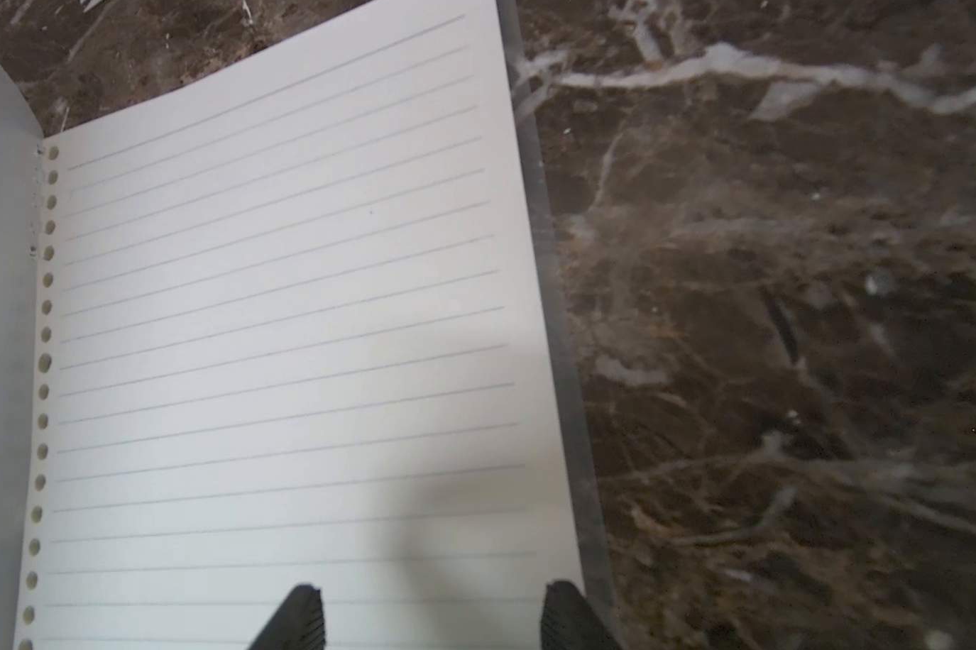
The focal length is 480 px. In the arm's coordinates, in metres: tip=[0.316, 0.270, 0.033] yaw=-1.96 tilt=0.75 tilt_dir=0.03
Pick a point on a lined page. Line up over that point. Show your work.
Lined page: pixel (299, 408)
Spot straight below the gripper: (462, 582)
Gap right in the picture ≈ -0.046 m
Gap up in the picture ≈ 0.039 m
Picture right, in the arm's axes = (cos(yaw), sin(yaw)) = (cos(-1.96), sin(-1.96)) = (-0.379, -0.925)
Picture up, in the arm's axes = (-sin(yaw), cos(yaw)) = (0.925, -0.379)
Move = gap right × picture right + gap up × picture up = -0.046 × (-0.379, -0.925) + 0.039 × (0.925, -0.379) = (0.054, 0.028) m
New position = tip + move = (0.316, 0.270) + (0.054, 0.028) = (0.370, 0.298) m
Length of the move = √(0.054² + 0.028²) = 0.061 m
Lined up before moving (within 0.02 m)? 0.061 ≥ 0.02, so no
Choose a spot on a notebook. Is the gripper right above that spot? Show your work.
Notebook: pixel (252, 319)
Spot straight below the gripper: (462, 582)
Gap right in the picture ≈ -0.064 m
Gap up in the picture ≈ 0.064 m
Picture right, in the arm's axes = (cos(yaw), sin(yaw)) = (cos(-1.96), sin(-1.96)) = (-0.379, -0.925)
Picture up, in the arm's axes = (-sin(yaw), cos(yaw)) = (0.925, -0.379)
Move = gap right × picture right + gap up × picture up = -0.064 × (-0.379, -0.925) + 0.064 × (0.925, -0.379) = (0.083, 0.035) m
New position = tip + move = (0.316, 0.270) + (0.083, 0.035) = (0.399, 0.305) m
Length of the move = √(0.083² + 0.035²) = 0.090 m
Lined up (within 0.02 m)? 0.090 ≥ 0.02, so no
